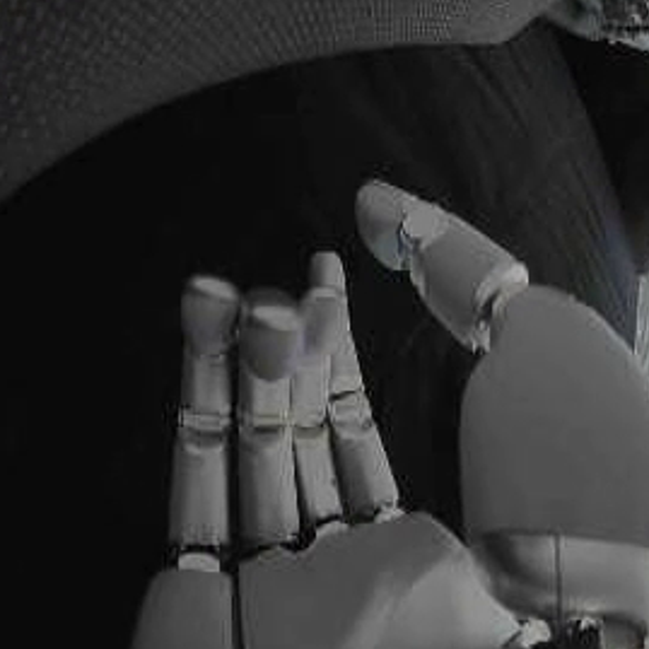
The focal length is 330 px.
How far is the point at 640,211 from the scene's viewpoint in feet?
5.325

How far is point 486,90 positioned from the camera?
1.077 meters

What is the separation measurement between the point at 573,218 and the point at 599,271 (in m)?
0.398

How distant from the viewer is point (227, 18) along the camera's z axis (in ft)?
0.630

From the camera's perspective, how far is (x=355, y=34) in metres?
0.315

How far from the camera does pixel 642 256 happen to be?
1768mm

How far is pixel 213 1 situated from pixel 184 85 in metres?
0.070

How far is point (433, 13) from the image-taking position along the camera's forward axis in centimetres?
34.2

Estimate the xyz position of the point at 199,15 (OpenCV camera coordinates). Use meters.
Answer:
(-0.092, -0.160, 0.175)

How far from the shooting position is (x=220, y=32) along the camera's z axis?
201mm

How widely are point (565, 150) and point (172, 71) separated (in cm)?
196.4

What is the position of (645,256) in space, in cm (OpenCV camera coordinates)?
(259.2, -47.9, 175.1)

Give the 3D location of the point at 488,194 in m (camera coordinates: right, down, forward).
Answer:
(0.567, -0.380, 1.008)

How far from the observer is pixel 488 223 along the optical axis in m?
0.987

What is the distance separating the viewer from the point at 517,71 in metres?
1.229

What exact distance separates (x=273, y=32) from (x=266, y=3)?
0.037 metres
